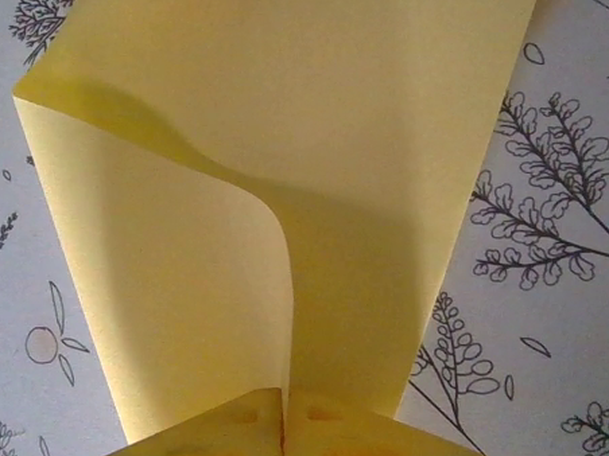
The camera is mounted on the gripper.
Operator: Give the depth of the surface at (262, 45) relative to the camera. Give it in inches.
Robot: 4.2 in
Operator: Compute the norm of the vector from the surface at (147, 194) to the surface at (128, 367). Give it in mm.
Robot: 36 mm
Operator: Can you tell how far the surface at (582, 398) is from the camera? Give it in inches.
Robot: 3.4 in
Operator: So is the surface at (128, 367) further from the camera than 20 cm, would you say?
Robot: Nope
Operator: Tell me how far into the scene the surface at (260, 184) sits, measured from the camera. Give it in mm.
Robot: 103 mm
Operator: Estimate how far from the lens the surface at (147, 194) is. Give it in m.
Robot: 0.108 m
